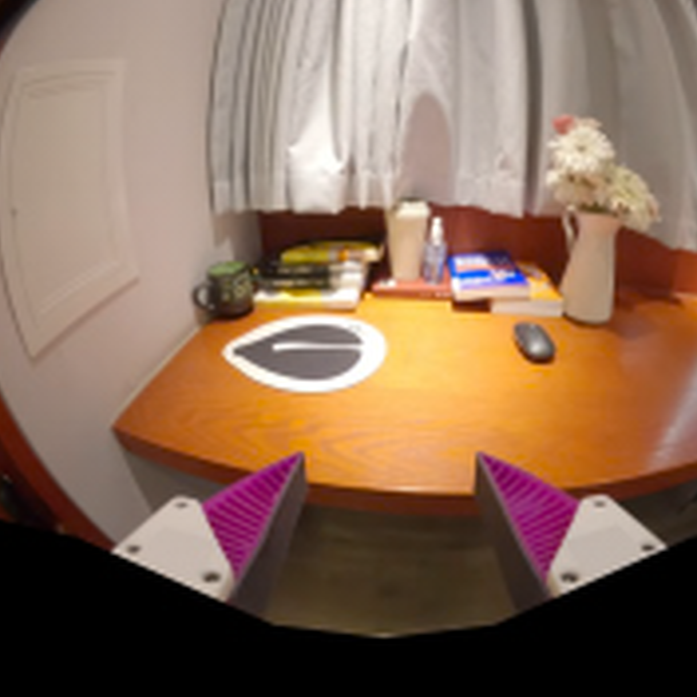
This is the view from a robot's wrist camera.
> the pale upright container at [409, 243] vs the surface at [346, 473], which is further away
It would be the pale upright container at [409, 243].
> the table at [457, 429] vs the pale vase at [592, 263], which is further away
It would be the pale vase.
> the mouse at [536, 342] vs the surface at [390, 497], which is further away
It would be the mouse at [536, 342].
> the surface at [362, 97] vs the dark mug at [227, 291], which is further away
It would be the dark mug at [227, 291].
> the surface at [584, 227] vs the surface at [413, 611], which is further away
It would be the surface at [413, 611].
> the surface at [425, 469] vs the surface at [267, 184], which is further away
It would be the surface at [267, 184].
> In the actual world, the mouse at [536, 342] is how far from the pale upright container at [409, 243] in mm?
Roughly 326 mm.
